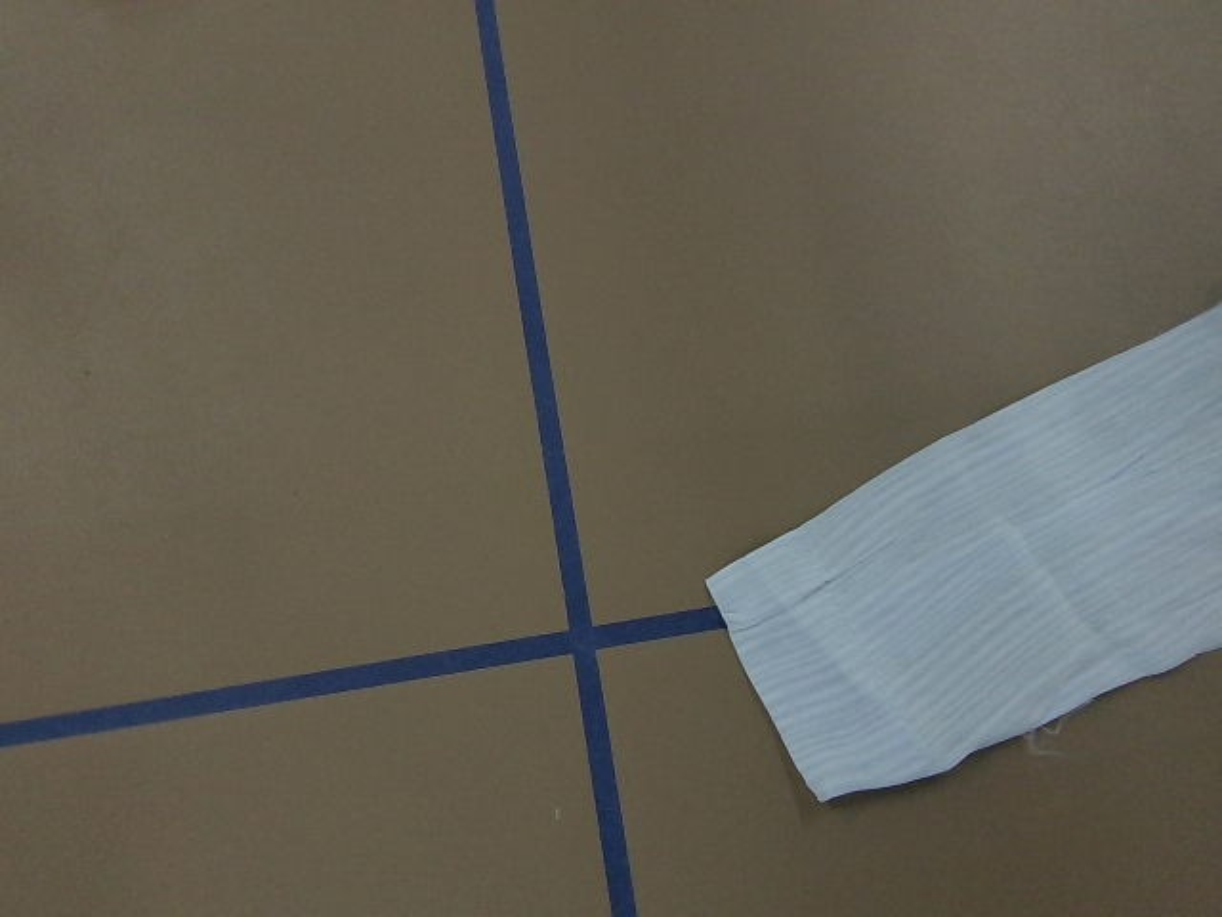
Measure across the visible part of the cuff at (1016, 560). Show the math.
Real size: about 12.3 cm
Opposite edges: (956, 432), (1084, 703)
Apparent size = sqrt((1084 - 956)^2 + (703 - 432)^2) = 300 px
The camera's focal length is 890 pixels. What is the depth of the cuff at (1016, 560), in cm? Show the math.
Depth = focal length * real size / apparent size = 890 * 12.3 / 300 = 36.5 cm
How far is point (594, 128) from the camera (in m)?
0.435
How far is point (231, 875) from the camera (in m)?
0.357
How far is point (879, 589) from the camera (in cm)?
37.6
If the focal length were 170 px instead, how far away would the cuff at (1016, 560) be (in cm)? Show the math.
Depth = focal length * real size / apparent size = 170 * 12.3 / 300 = 7.0 cm
